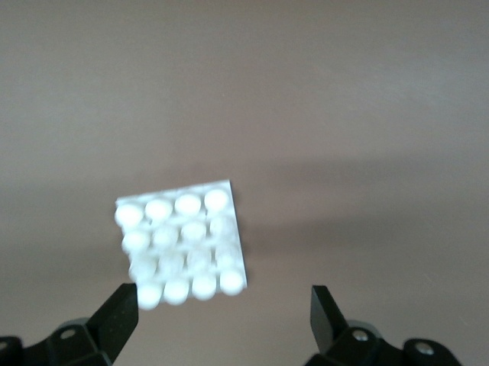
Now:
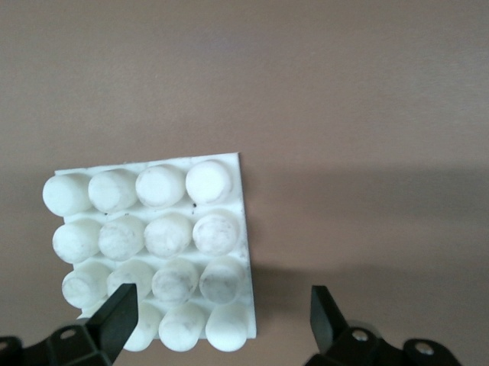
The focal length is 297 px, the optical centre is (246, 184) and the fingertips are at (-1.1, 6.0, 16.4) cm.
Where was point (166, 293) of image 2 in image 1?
[196, 265]
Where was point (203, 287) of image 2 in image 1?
[217, 259]
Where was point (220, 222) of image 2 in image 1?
[225, 221]
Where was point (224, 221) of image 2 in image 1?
[227, 221]
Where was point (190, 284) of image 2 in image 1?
[208, 259]
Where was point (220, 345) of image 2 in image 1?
[230, 291]
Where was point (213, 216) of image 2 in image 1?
[221, 219]
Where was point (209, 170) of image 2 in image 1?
[217, 194]
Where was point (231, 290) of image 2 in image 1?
[232, 259]
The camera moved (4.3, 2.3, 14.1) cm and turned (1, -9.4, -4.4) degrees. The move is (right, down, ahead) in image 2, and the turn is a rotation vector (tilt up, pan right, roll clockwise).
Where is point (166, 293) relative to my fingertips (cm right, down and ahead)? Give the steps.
Same point in image 1: (196, 265)
Lens distortion: small
With the camera's turn undone = (196, 265) rotated by (-1, 9.4, 4.4) degrees = (239, 267)
Shift in x = 239 − 166 = 73 px
Pixels from centre = 239 − 246 = -7 px
Depth = (focal length × move right − pixels from centre × move ahead) ÷ shift = (297 × 4.3 − (-7) × 14.1) ÷ 73 = (1277.1 − (-98.7)) ÷ 73 = 1375.8 ÷ 73 = 18.8 cm
Right of the camera = (x − centre x) × depth ÷ focal length = (166 − 246) × 18.8 ÷ 297 = -5.1 cm
Down from the camera = (y − centre y) × depth ÷ focal length = (293 − 184) × 18.8 ÷ 297 = 6.9 cm
Offset = (right, down, depth) − fingertips = (-5.1, 6.9, 18.8) − (-1.1, 6.0, 16.4) = (-4.0, 0.9, 2.4) cm
Is that point where the fingertips would close? no
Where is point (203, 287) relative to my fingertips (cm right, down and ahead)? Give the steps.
Same point in image 1: (217, 259)
Lens distortion: small
With the camera's turn undone = (217, 259) rotated by (-1, 9.4, 4.4) degrees = (260, 264)
Shift in x = 260 − 203 = 57 px
Pixels from centre = 260 − 246 = 14 px
Depth = (focal length × move right − pixels from centre × move ahead) ÷ shift = (297 × 4.3 − 14 × 14.1) ÷ 57 = (1277.1 − 197.4) ÷ 57 = 1079.7 ÷ 57 = 18.9 cm
Right of the camera = (x − centre x) × depth ÷ focal length = (203 − 246) × 18.9 ÷ 297 = -2.7 cm
Down from the camera = (y − centre y) × depth ÷ focal length = (287 − 184) × 18.9 ÷ 297 = 6.6 cm
Offset = (right, down, depth) − fingertips = (-2.7, 6.6, 18.9) − (-1.1, 6.0, 16.4) = (-1.6, 0.6, 2.5) cm
Is that point where the fingertips would close? no
